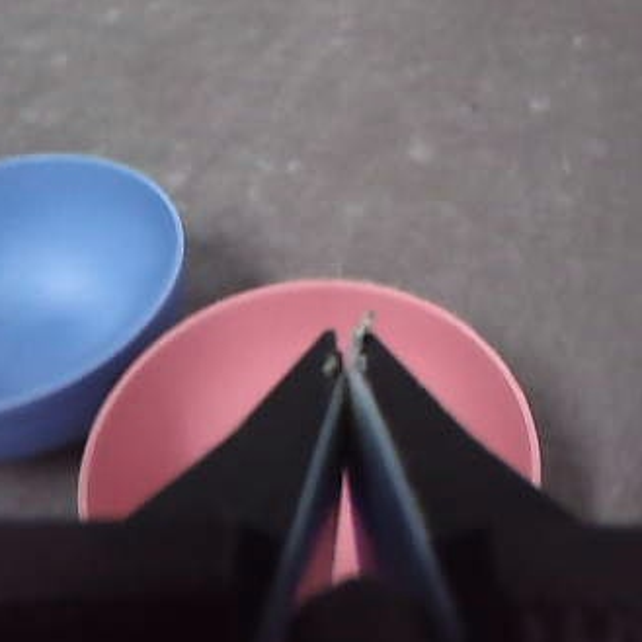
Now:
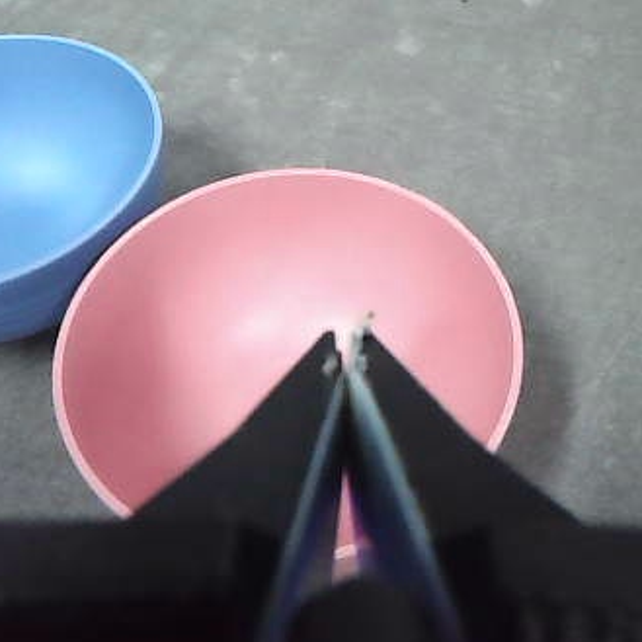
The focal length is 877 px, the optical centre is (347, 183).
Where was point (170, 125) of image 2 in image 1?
[191, 236]
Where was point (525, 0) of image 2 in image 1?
[533, 106]
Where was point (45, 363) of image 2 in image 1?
[68, 477]
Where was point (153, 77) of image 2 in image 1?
[174, 187]
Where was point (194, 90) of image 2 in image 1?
[214, 200]
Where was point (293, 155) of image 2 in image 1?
[310, 262]
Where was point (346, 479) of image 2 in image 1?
on the gripper
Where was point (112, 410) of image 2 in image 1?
hidden
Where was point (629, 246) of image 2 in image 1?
out of view
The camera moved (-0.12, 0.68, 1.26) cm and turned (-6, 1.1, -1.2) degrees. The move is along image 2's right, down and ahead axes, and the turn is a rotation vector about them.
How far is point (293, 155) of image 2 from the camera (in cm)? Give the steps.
In image 1: (310, 262)
Lens distortion: small
Without the rotation = (310, 262) rotated by (6, -1.1, 1.2) degrees = (293, 169)
Parallax in y = 169 - 155 = 14 px
Pixels from centre = 169 - 183 = -14 px
Depth = (focal length * move down - pixels from centre * move ahead) / parallax = (877 * 0.68 - (-14) * 1.26) / 14 = (596.36 - (-17.64)) / 14 = 614 / 14 = 43.9 cm
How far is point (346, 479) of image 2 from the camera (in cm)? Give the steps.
In image 1: it moves with the camera, so can't triangulate
Depth by eye ≈ 12.0 cm
